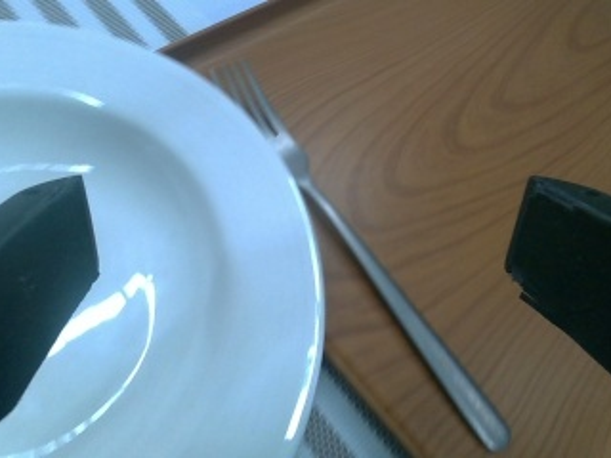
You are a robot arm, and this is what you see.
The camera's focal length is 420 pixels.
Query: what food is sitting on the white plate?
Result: there's no food on the white plate, it looks empty.
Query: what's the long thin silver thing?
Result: a fork
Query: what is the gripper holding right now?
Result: nothing, it's open
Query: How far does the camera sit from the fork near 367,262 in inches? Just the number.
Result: 7.0
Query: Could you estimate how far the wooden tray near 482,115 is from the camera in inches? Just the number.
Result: 9.2
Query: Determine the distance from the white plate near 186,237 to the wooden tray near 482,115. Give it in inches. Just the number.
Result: 6.9
